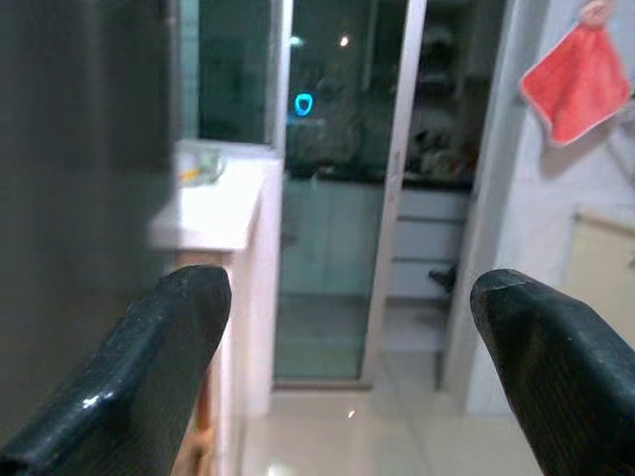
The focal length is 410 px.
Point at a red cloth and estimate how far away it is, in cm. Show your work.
Pixel: (578, 86)
Endpoints: (553, 49), (602, 121)
Span in the image = √((602 - 553)² + (121 - 49)²) = 87 px
True span ≈ 22.2 cm
Depth = focal length × true span / span in the image = 410 × 22.2 / 87 = 104.6 cm
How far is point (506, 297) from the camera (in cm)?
8.5
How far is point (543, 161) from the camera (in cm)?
111.5
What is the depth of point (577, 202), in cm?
115.2
